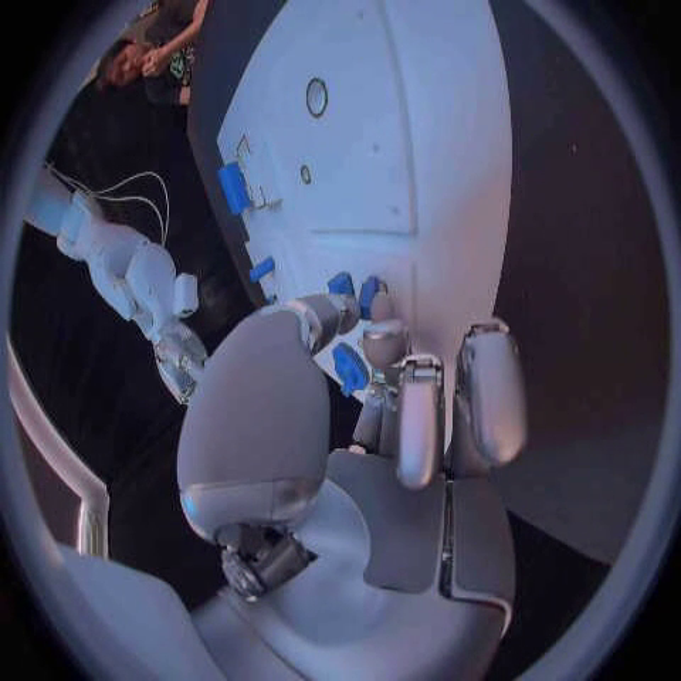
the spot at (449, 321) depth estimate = 12 centimetres.
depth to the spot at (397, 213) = 10 centimetres.
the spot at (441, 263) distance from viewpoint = 10 centimetres.
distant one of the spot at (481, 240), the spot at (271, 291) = The spot at (271, 291).
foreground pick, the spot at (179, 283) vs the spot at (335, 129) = The spot at (335, 129).
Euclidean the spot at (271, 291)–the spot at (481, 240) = 32 centimetres.
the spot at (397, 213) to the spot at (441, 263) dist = 4 centimetres.
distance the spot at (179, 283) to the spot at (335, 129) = 28 centimetres.
